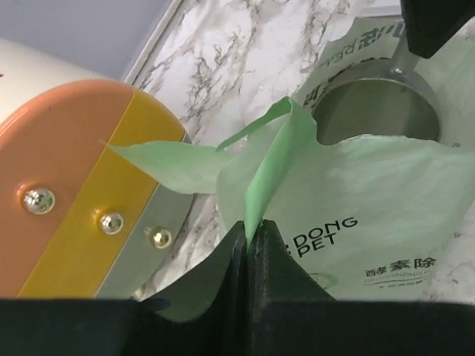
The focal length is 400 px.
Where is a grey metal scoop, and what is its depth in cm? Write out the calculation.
Position in the image: (378, 97)
Endpoints: (325, 90), (429, 86)
Size in the image = sqrt((429 - 325)^2 + (90 - 86)^2) = 104 px
Physical size ≈ 5.5 cm
Distance = focal length * physical size / size in the image = 400 * 5.5 / 104 = 21.2 cm
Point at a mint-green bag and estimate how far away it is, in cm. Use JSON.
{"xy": [367, 210], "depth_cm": 18.5}
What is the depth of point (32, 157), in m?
0.28
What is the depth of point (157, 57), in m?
0.58
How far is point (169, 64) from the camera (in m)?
0.57
